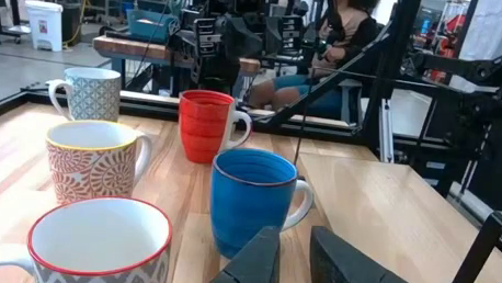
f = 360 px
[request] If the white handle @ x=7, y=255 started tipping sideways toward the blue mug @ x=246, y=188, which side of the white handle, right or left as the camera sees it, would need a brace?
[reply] Right
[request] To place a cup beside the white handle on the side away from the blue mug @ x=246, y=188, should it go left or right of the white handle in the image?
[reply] Left
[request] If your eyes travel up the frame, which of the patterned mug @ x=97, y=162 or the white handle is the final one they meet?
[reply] The patterned mug
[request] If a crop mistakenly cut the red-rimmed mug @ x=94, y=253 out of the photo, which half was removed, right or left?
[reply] Left
